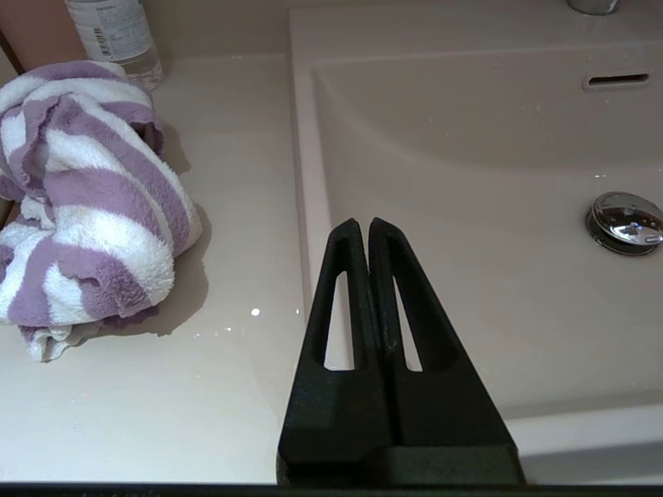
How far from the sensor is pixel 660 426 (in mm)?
218

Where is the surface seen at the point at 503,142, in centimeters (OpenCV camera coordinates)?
(16.9, -10.4, 44.5)

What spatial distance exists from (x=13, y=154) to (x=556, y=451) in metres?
0.35

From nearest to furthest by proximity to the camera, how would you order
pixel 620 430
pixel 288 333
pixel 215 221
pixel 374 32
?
pixel 620 430
pixel 288 333
pixel 215 221
pixel 374 32

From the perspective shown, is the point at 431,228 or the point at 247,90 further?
the point at 247,90

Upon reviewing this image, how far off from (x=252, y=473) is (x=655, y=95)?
1.590 ft

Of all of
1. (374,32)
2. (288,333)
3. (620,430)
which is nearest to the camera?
(620,430)

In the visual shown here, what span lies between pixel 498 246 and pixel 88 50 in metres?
0.42

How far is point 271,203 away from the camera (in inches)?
14.43

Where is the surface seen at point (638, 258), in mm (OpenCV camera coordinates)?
(261, 9, 383)

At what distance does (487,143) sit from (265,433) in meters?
0.34

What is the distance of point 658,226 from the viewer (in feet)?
1.27

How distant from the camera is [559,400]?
11.63 inches

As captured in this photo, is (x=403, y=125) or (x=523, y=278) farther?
(x=403, y=125)

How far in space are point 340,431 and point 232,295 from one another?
0.24 m

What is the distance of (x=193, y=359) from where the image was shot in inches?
10.79

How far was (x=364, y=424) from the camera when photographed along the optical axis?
0.07 metres

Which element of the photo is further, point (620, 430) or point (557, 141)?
point (557, 141)

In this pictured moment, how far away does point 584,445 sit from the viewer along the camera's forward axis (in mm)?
213

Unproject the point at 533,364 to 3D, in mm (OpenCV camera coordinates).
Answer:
(140, 81, 312)

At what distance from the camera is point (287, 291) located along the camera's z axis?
30.9 centimetres

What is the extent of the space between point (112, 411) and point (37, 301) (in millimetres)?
74

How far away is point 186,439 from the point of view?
242 mm
